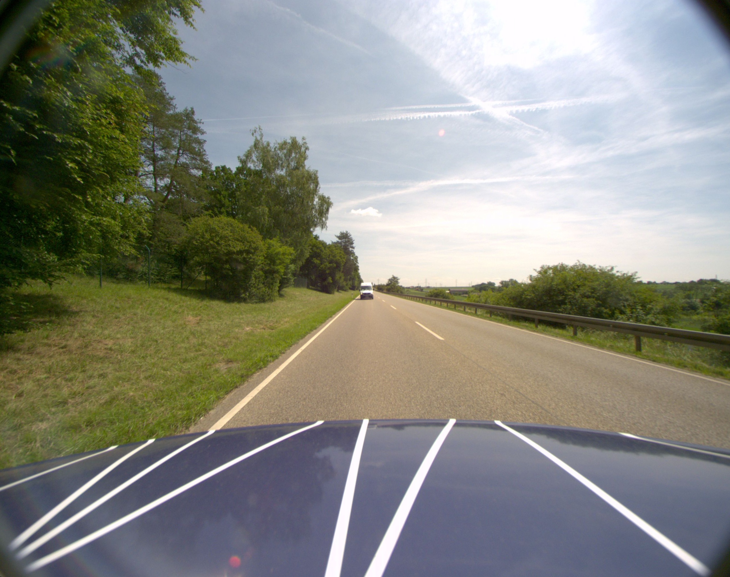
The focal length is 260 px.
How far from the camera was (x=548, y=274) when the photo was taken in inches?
508

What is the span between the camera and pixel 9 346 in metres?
5.72

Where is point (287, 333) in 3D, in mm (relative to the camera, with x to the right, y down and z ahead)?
(-2951, 1574, 9586)

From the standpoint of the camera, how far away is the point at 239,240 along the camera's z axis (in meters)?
16.9

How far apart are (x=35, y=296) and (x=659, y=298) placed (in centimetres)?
2551

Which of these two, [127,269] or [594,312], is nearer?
[594,312]

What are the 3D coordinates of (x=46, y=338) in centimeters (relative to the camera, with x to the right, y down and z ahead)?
(-802, 118, 644)

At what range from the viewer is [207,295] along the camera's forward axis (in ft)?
55.5

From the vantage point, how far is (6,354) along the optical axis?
541 cm

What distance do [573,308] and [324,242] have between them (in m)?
53.8

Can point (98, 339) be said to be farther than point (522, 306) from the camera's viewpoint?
No

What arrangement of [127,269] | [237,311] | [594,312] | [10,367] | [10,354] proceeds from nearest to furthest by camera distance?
[10,367]
[10,354]
[594,312]
[237,311]
[127,269]

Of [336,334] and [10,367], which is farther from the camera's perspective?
[336,334]

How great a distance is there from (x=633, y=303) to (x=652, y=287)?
2097mm

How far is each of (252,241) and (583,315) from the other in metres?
19.5

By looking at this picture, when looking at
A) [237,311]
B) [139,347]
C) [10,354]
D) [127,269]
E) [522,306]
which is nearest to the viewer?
[10,354]

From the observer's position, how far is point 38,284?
17.7 feet

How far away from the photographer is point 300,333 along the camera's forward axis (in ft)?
30.8

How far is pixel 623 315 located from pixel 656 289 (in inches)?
80.9

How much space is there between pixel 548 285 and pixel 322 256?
49.3m

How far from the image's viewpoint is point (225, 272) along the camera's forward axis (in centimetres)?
1860

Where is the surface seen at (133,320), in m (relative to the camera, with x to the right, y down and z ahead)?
(-8.55, 1.06, 9.41)

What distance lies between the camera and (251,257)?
17607 mm
